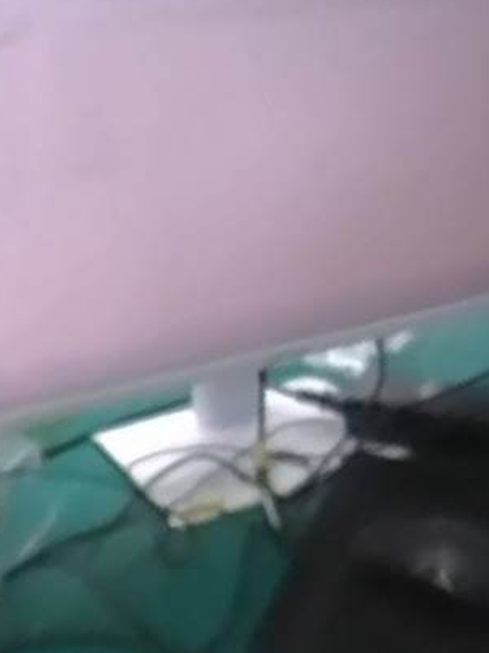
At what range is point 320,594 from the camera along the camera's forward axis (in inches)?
25.01

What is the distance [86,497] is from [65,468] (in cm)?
5.6

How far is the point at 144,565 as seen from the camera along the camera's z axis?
0.674 m

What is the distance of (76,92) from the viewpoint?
660 millimetres

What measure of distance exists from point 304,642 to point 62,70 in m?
0.377

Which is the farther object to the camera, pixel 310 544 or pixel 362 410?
pixel 362 410

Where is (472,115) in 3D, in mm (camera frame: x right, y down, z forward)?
(191, -179, 852)

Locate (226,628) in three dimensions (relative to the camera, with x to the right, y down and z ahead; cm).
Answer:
(-1.2, 17.3, 61.2)

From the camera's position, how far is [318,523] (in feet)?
2.327

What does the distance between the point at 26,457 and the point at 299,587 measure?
230mm

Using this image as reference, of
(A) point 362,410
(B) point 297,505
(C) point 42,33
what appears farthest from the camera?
(A) point 362,410

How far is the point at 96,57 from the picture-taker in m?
0.658

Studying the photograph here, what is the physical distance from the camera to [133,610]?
2.074 ft

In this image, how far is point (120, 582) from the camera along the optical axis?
65.9 cm

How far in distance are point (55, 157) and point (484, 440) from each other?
37.5 centimetres

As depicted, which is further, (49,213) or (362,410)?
(362,410)

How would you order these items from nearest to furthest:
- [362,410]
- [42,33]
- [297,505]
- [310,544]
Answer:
[42,33] → [310,544] → [297,505] → [362,410]

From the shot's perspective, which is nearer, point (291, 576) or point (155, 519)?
point (291, 576)

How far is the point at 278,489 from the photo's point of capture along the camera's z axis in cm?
80.0

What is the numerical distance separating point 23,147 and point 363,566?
34.2cm

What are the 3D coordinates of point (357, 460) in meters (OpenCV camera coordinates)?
(0.084, 0.099, 0.791)

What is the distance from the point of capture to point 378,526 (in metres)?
0.691

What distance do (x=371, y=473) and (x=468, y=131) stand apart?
300mm
